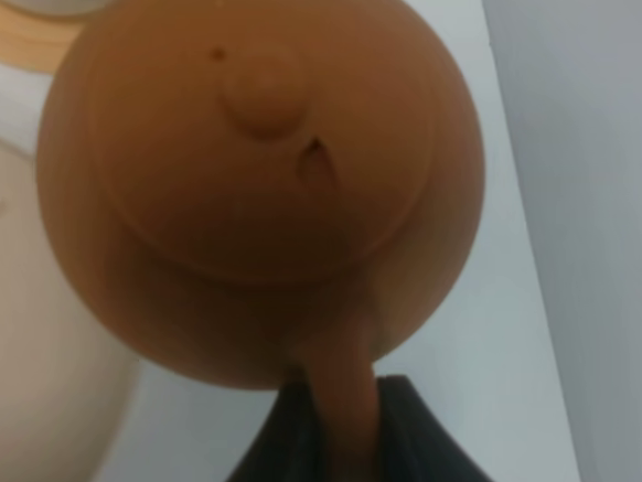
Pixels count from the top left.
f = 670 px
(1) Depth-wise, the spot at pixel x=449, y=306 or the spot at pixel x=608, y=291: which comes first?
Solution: the spot at pixel x=449, y=306
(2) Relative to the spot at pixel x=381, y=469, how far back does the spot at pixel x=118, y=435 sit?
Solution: 3.2 inches
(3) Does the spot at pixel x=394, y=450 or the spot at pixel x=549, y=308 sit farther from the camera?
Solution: the spot at pixel x=549, y=308
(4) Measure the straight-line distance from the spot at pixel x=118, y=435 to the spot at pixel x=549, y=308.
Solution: 9.8 inches
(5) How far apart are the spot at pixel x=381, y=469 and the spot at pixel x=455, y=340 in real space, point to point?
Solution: 7.7 inches
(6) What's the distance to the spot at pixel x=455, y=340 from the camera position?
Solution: 11.6 inches
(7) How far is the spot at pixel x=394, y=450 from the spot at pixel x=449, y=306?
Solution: 8.0 inches
